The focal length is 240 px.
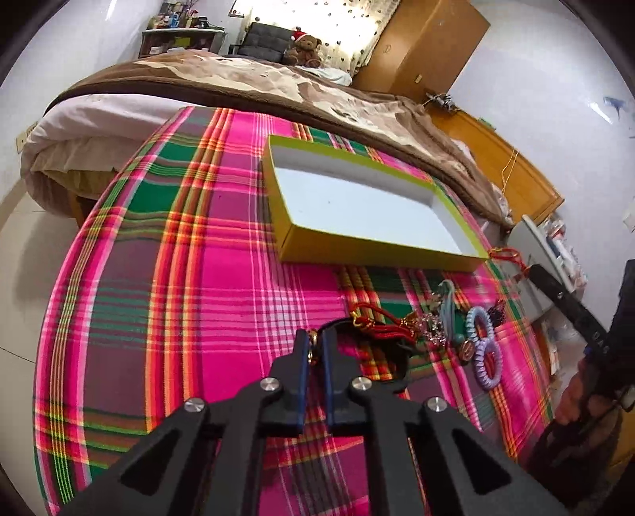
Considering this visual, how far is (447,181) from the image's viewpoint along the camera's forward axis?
0.639 meters

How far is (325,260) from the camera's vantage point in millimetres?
181

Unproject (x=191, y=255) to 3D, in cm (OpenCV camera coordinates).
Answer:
(-7.9, -1.1, 14.3)

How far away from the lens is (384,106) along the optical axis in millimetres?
1381

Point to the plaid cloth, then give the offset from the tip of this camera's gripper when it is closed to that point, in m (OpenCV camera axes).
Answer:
(179,278), offset (-0.081, -0.032, 0.000)

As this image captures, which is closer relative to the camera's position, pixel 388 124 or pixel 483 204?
pixel 483 204

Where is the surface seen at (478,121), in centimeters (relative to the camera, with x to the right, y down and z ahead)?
(121.5, -112.5, 123.7)

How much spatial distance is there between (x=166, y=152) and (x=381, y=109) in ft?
5.299

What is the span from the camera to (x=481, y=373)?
17.3 cm

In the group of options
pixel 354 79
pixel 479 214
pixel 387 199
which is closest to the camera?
pixel 387 199

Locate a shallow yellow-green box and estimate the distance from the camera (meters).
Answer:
(381, 248), 0.181 meters

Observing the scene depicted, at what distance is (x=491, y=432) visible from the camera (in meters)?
0.143

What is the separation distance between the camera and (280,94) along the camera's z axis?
65.0 cm

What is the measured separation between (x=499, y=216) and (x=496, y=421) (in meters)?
0.927

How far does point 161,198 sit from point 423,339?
0.239 metres

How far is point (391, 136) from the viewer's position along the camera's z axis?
90.5 cm

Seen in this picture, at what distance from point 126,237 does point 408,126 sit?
5.294ft

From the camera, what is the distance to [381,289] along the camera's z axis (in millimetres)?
195

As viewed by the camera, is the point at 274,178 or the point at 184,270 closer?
the point at 184,270

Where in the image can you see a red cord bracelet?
(377, 328)
